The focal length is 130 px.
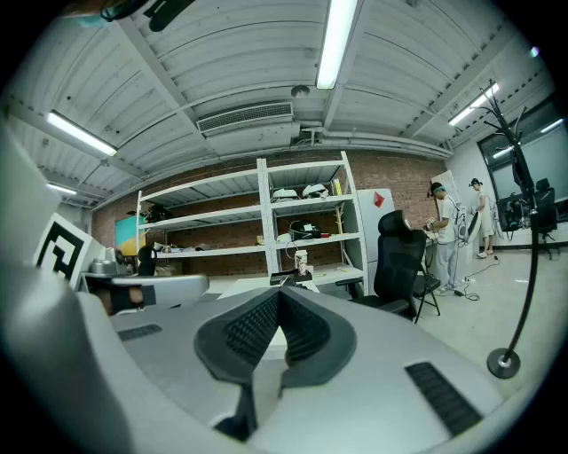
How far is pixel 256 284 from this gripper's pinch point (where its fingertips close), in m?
0.959

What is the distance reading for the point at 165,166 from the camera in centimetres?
220.5

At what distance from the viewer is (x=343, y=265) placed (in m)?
1.660

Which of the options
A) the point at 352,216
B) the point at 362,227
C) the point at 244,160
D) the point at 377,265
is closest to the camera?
the point at 377,265

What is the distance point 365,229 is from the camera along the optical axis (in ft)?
4.517

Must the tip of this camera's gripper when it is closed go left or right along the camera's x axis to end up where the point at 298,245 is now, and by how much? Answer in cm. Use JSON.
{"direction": "right", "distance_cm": 17.3}

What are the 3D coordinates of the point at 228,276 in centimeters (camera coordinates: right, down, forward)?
(-82.4, 81.7, 191.0)

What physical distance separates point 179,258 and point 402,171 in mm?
4573

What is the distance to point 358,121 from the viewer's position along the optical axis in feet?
5.957

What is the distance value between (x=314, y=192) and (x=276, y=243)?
2.278 ft

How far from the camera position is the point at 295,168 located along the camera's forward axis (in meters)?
1.439

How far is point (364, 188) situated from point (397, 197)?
74.1 centimetres

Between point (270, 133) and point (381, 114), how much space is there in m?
1.955

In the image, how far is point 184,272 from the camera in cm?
195.5

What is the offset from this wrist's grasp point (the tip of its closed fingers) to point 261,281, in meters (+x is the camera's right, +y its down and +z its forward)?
(-0.159, 0.415, 0.912)

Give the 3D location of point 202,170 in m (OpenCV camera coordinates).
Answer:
(-1.467, -0.978, 2.183)

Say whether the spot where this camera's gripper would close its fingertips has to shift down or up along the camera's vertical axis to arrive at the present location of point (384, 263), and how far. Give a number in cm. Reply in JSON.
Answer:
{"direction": "down", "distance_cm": 28.7}

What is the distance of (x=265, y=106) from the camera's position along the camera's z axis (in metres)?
1.350

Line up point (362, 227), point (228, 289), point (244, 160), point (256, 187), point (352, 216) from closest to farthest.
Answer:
1. point (228, 289)
2. point (362, 227)
3. point (352, 216)
4. point (256, 187)
5. point (244, 160)

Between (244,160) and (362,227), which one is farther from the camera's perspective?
(244,160)

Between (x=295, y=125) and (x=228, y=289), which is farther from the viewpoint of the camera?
(x=295, y=125)

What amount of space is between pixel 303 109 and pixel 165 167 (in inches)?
114.03

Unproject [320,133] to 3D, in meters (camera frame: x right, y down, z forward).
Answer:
(0.614, -1.426, 1.846)

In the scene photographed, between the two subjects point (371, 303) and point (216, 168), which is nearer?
point (371, 303)

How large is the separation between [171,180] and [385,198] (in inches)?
143.32

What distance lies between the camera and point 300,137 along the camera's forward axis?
206.3 cm

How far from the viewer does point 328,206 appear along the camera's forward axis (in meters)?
1.801
